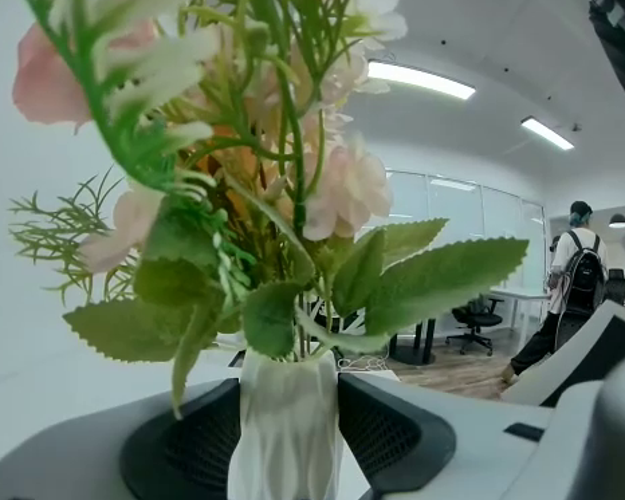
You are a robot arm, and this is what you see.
Judging by depth only, is the surface at (250, 367) nearer to the viewer than the surface at (421, 207)? Answer: Yes.
Locate a vase and estimate the distance from the camera (cm). Answer: (282, 400), 8 cm
please estimate depth for the surface at (404, 280)
Give it in cm. Answer: 8
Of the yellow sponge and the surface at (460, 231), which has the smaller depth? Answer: Yellow sponge not visible.
